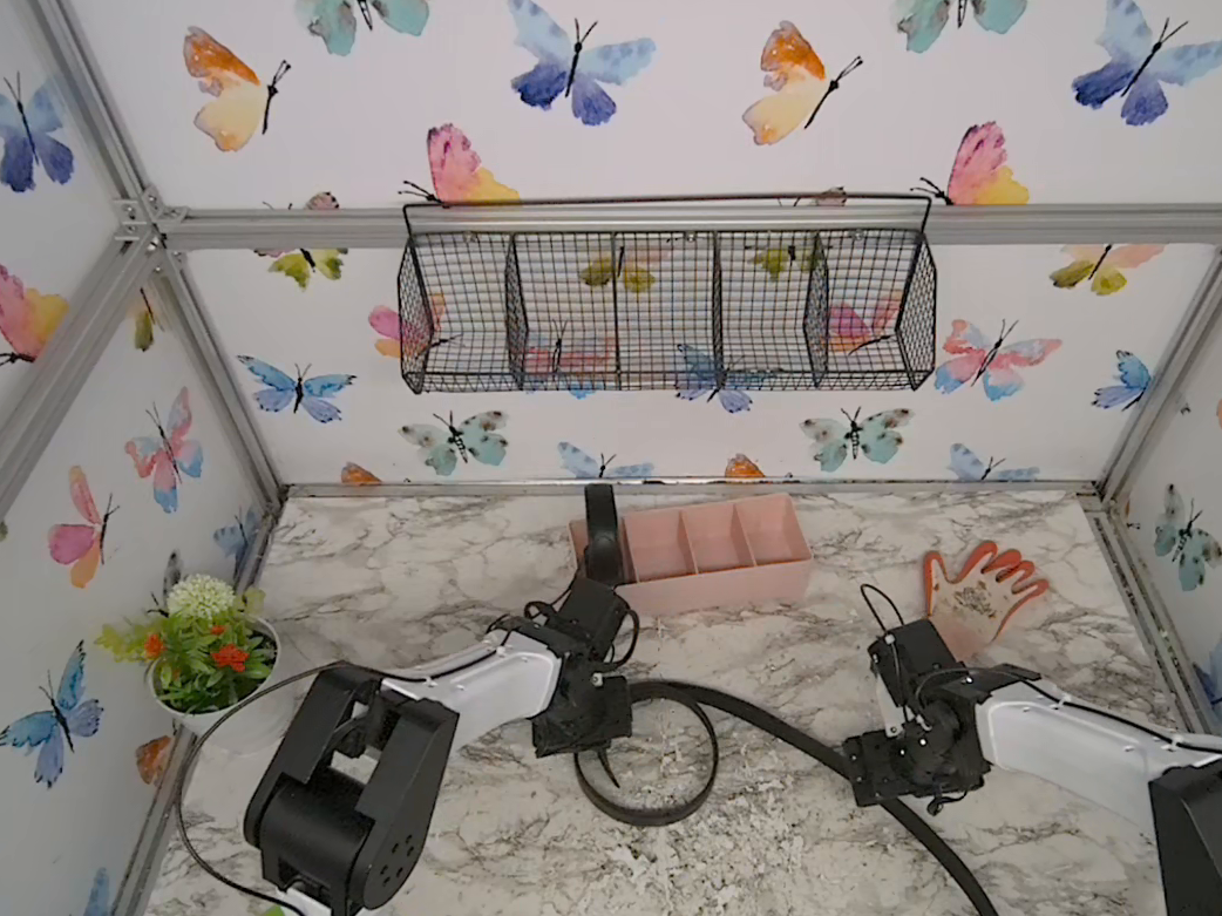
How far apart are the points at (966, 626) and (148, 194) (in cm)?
103.2
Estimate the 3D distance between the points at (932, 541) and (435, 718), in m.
0.83
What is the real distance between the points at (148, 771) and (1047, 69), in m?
1.20
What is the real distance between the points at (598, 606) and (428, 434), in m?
0.52
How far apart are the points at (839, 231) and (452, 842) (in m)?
0.76
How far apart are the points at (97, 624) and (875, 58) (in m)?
0.96
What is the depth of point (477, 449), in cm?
123.5
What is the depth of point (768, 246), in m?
0.95
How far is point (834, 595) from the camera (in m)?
1.12
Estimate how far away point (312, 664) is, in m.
1.06
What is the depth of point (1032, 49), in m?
0.84
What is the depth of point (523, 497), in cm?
124.5
